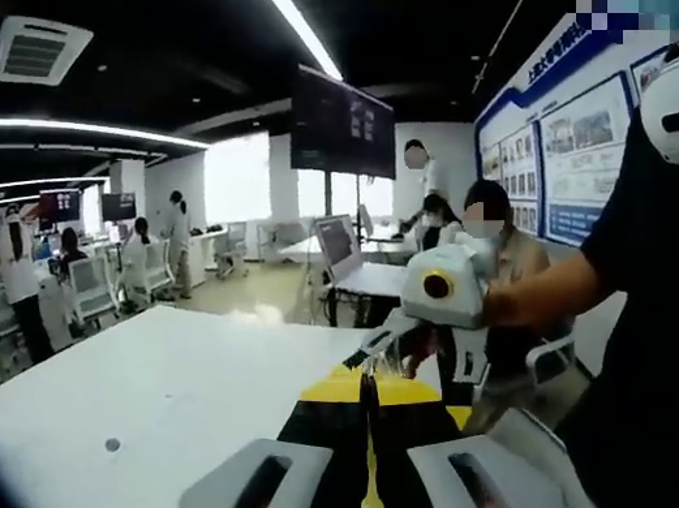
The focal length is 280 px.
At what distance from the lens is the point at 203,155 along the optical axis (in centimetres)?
520.9

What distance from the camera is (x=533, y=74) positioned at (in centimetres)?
162.6

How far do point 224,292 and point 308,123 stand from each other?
337.2 cm

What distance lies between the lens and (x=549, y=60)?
1297 millimetres

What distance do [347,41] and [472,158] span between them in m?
3.03

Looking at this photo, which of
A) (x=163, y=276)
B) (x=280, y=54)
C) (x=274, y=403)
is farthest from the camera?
(x=163, y=276)

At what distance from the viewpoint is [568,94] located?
1.20m

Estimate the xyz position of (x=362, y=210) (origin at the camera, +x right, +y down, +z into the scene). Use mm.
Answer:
(171, -322, 2018)

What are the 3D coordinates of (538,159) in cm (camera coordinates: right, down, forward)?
(176.5, -84.4, 189.1)

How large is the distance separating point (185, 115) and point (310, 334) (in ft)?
15.11

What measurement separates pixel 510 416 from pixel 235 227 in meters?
4.90

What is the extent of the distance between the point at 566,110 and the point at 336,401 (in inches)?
90.60

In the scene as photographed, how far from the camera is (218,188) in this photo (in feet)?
17.12

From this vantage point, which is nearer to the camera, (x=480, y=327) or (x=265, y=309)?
(x=480, y=327)

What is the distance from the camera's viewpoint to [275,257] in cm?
504.0

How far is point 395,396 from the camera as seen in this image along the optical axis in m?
0.08

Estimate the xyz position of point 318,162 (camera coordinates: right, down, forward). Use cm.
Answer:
(-7.0, -29.0, 84.4)

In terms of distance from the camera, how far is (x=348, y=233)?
3.844ft

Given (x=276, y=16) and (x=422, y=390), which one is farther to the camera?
(x=276, y=16)

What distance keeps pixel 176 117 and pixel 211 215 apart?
2183 mm

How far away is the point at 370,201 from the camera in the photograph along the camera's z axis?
4.67m

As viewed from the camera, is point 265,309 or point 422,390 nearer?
point 422,390

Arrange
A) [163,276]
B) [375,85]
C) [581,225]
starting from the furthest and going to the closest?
[375,85]
[163,276]
[581,225]
